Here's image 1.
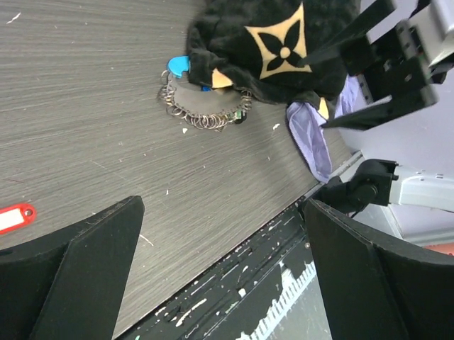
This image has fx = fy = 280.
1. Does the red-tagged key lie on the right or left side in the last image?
left
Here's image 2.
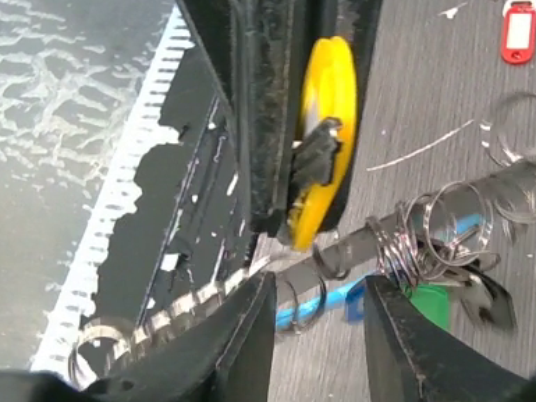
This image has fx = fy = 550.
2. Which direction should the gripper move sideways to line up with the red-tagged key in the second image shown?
right
